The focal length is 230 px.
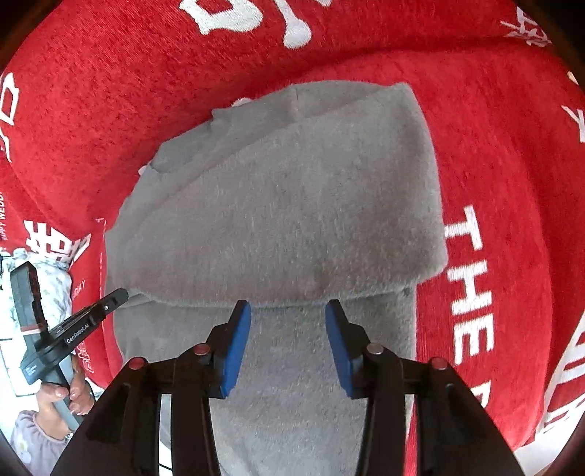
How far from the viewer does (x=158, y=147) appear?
0.26 metres

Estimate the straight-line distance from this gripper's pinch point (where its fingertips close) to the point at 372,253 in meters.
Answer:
0.06

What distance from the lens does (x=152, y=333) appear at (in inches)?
9.01

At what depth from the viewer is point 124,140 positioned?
20.9 centimetres

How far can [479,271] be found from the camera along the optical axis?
11.0 cm

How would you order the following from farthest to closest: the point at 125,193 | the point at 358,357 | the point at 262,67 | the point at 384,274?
the point at 125,193
the point at 262,67
the point at 384,274
the point at 358,357

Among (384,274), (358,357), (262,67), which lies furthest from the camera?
(262,67)

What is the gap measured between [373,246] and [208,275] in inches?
5.32

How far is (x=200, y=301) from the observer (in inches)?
7.22

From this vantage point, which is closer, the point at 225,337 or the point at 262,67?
the point at 225,337

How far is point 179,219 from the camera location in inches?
8.64

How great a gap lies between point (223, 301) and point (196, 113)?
0.22 m

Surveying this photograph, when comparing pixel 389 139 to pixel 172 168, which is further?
pixel 172 168

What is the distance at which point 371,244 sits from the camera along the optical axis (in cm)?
13.2

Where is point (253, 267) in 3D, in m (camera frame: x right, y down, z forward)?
(-0.027, 0.014, 0.167)

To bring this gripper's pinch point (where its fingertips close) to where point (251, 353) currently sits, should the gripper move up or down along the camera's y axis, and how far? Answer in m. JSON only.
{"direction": "down", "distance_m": 0.052}

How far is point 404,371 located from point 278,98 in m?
0.23

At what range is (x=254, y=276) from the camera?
0.17m

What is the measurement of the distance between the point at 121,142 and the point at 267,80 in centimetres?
20.1

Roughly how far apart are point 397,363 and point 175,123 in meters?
0.31

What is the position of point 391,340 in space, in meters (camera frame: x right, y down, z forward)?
(0.065, 0.058, 0.124)

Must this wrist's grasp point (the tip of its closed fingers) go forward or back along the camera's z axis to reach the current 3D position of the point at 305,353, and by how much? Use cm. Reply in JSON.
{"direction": "forward", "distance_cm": 2.6}

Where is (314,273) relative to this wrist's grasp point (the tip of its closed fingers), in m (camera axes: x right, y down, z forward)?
(0.015, -0.020, 0.016)

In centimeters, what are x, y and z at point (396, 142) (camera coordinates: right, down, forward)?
(7.5, -7.3, 13.2)

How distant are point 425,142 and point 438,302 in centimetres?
10.7

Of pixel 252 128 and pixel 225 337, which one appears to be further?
pixel 252 128

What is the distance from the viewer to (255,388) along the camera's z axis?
0.17m
